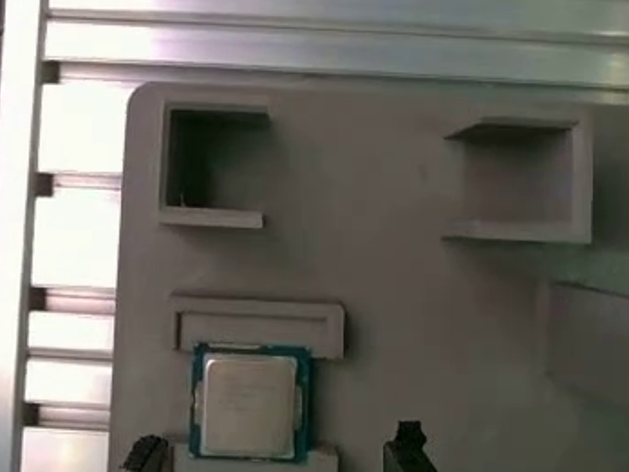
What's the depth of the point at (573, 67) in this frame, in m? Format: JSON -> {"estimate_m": 0.260}
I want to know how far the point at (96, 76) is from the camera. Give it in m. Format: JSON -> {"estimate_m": 0.247}
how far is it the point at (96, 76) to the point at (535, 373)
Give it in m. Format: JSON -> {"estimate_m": 0.183}
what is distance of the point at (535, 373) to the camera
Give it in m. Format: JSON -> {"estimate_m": 0.254}
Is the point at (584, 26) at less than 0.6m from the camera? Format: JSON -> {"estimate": true}
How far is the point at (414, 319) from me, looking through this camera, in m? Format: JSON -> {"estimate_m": 0.250}
